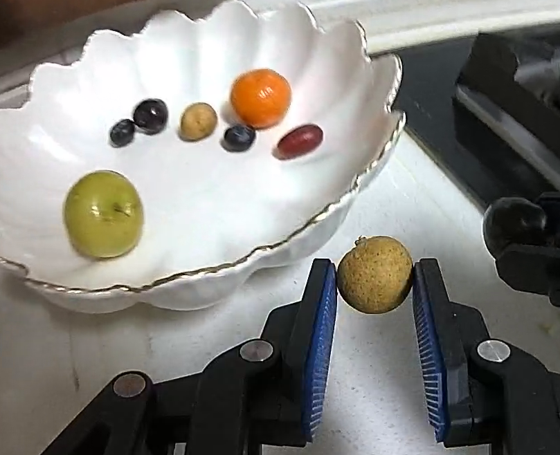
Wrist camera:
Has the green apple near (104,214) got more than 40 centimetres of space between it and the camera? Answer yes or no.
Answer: No.
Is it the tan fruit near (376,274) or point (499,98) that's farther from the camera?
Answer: Point (499,98).
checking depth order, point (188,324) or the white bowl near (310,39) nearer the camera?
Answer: Point (188,324).
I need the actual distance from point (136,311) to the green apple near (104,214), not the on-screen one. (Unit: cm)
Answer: Around 5.6 centimetres.
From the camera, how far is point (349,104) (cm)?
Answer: Around 27.4 centimetres.
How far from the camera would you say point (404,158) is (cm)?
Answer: Around 28.0 centimetres.
